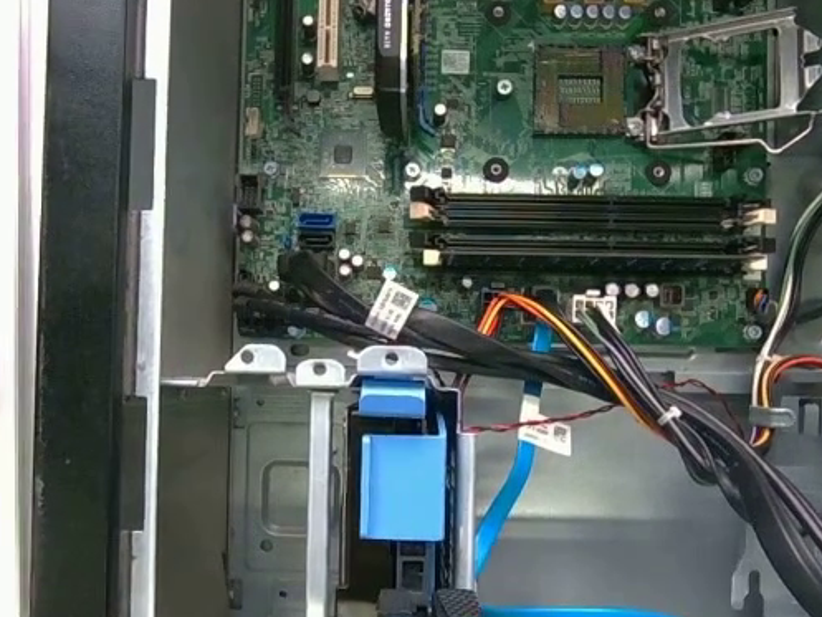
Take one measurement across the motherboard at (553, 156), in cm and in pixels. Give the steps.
True size ≈ 24.7 cm
Opposite edges: (240, 156), (768, 156)
Apparent size = 768 − 240 = 528 px
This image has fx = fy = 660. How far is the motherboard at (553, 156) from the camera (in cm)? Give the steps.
Depth = focal length × true size ÷ apparent size = 660 × 24.7 ÷ 528 = 30.9 cm
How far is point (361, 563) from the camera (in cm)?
17.0
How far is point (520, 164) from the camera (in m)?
0.309
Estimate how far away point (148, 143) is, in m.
0.158
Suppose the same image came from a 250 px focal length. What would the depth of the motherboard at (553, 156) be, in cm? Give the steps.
Depth = focal length × true size ÷ apparent size = 250 × 24.7 ÷ 528 = 11.7 cm
